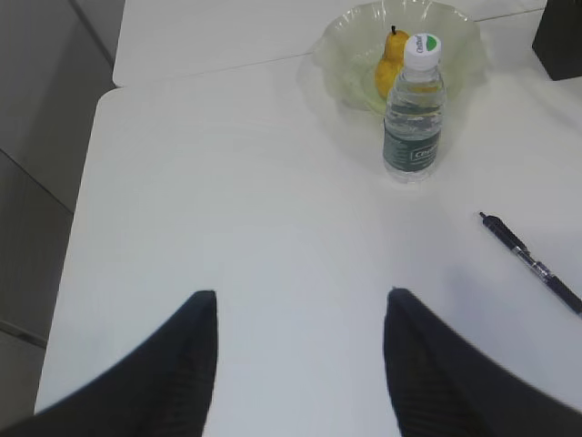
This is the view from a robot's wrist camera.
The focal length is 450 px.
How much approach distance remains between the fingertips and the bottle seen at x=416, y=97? 33.5 centimeters or so.
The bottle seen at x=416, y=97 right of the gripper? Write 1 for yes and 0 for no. 1
